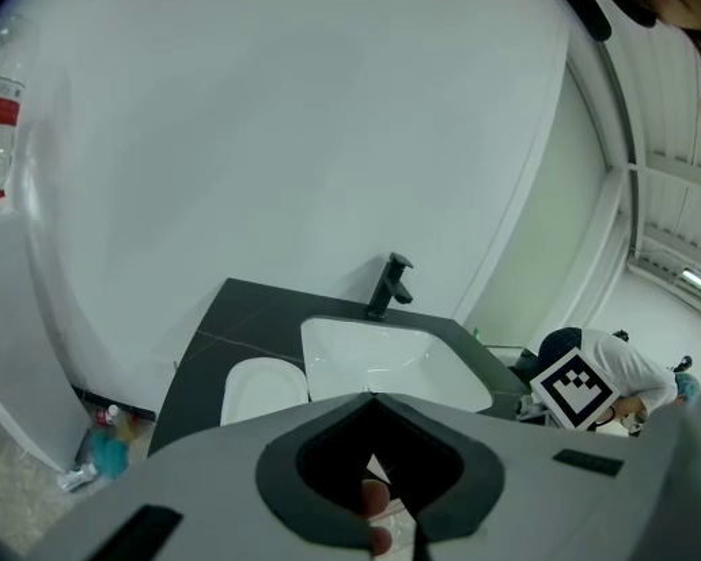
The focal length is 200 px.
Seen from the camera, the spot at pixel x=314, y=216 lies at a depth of 0.469 m.
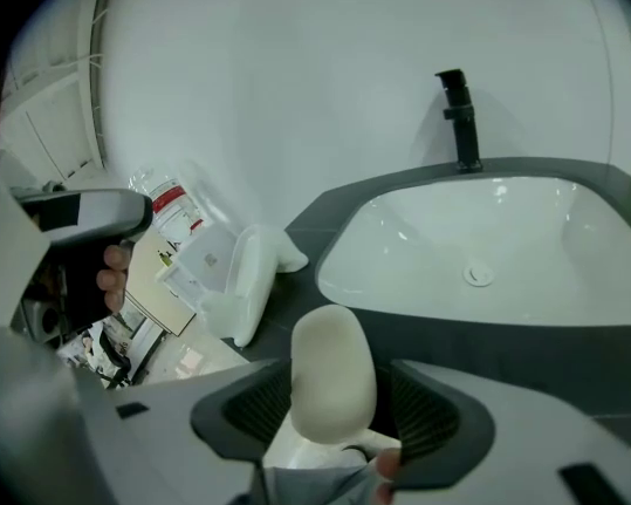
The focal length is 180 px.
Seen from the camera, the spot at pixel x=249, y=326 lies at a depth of 0.181 m.
